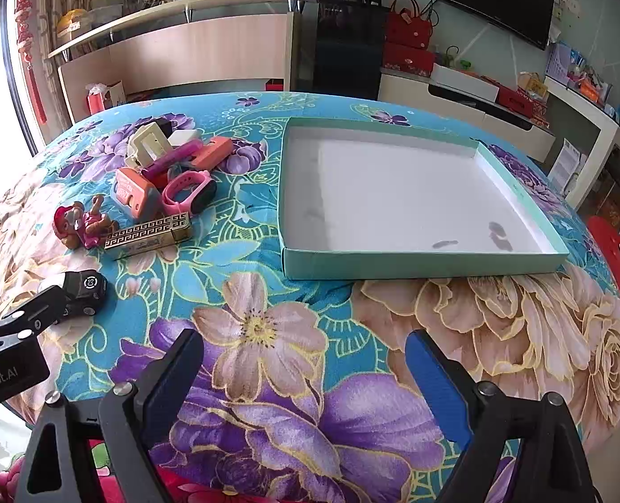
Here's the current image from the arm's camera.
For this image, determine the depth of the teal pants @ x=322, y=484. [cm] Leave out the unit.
not in frame

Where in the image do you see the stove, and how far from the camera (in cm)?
not in frame

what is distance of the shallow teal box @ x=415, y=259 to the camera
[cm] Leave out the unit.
17.6

